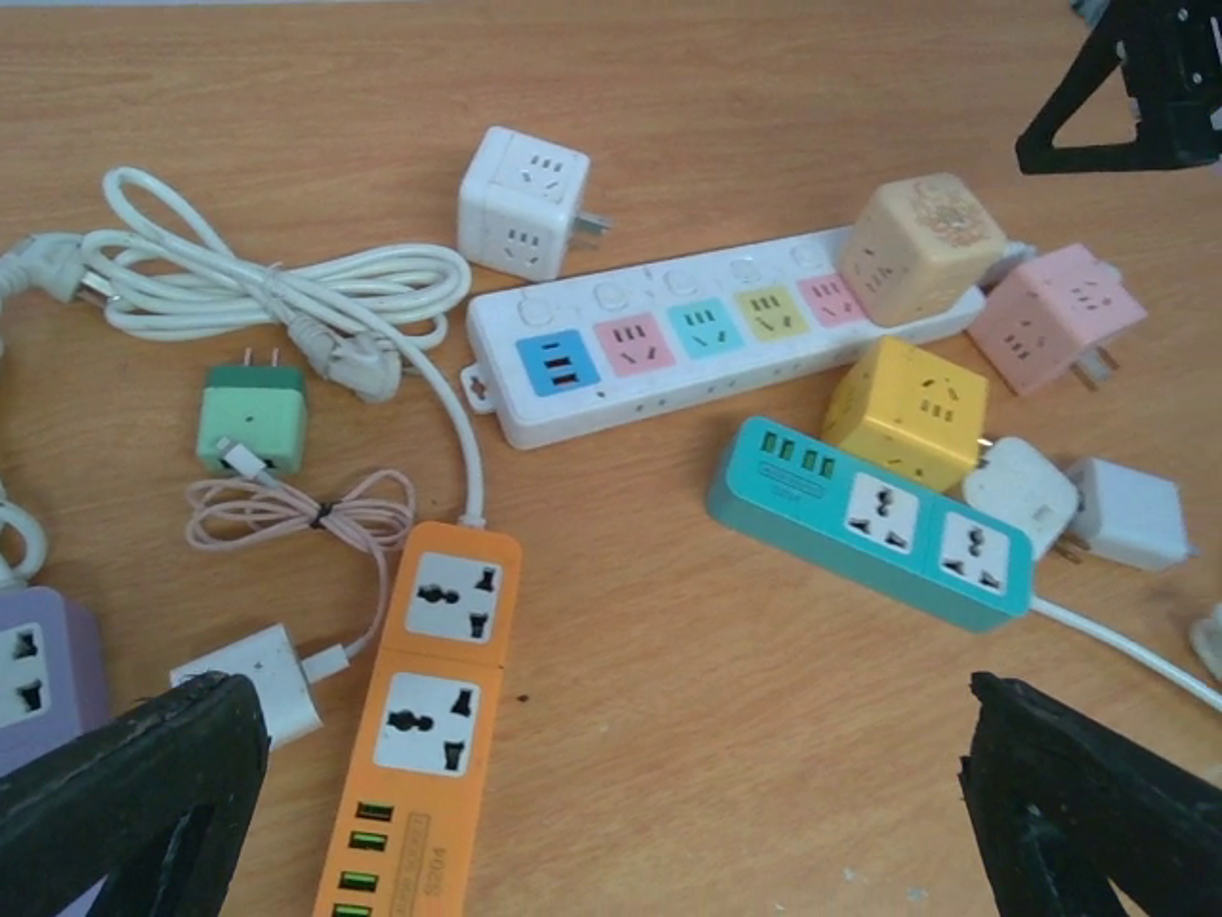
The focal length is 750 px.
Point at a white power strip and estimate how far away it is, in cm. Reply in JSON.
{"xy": [596, 352], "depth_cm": 37.4}
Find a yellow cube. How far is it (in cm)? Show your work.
Position in the image: (905, 411)
Edges: (887, 469), (937, 356)
Apparent size = sqrt((937 - 887)^2 + (469 - 356)^2) = 124 px
Actual size ≈ 6.3 cm
Distance from the camera = focal length * actual size / apparent size = 750 * 6.3 / 124 = 38.1 cm
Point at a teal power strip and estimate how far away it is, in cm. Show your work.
Position in the image: (787, 488)
Edges: (721, 461), (1030, 594)
Apparent size = sqrt((1030 - 721)^2 + (594 - 461)^2) = 336 px
Actual size ≈ 16.1 cm
Distance from the camera = focal length * actual size / apparent size = 750 * 16.1 / 336 = 35.9 cm
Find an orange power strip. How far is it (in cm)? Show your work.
Position in the image: (401, 849)
Edges: (363, 716), (491, 740)
Apparent size = sqrt((491 - 363)^2 + (740 - 716)^2) = 130 px
Actual size ≈ 4.8 cm
Distance from the camera = focal length * actual size / apparent size = 750 * 4.8 / 130 = 27.7 cm
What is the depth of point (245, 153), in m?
0.43
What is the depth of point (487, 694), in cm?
28.7
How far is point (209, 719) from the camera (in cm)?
8.3
